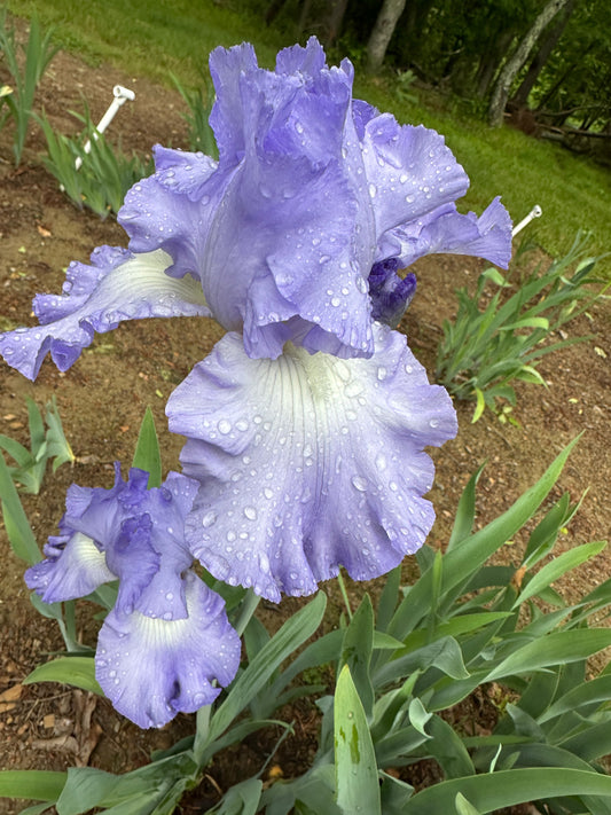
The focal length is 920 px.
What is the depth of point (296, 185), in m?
0.431
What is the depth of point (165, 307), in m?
0.467
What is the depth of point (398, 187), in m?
0.479
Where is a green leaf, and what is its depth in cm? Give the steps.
Location: (475, 550)
Edges: (390, 633), (578, 438)
Size in the image = sqrt((578 - 390)**2 + (633 - 438)**2) = 271 px
True size ~ 17.4 cm
Depth = focal length * true size / size in the image = 920 * 17.4 / 271 = 59.1 cm
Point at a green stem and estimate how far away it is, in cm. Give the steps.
Location: (206, 708)
Edges: (195, 759), (252, 592)
Size in the image = sqrt((252 - 195)**2 + (759 - 592)**2) = 176 px
True size ~ 11.1 cm
Depth = focal length * true size / size in the image = 920 * 11.1 / 176 = 58.0 cm
